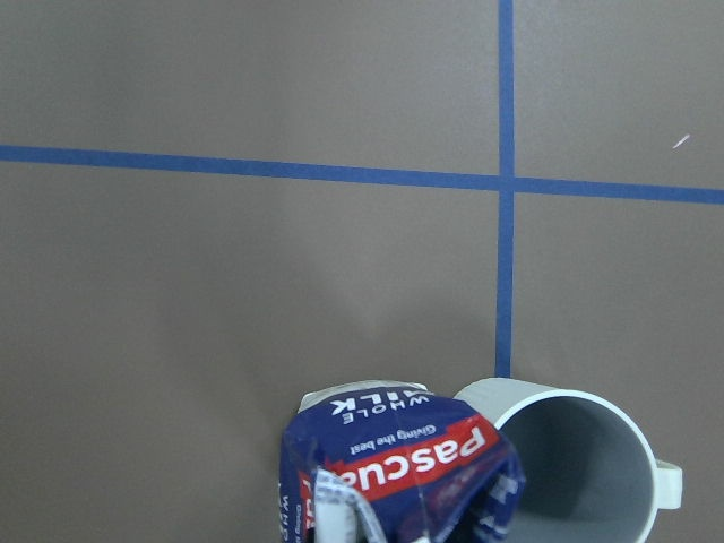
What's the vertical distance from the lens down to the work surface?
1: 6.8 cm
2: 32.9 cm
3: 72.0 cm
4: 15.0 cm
2: 32.9 cm
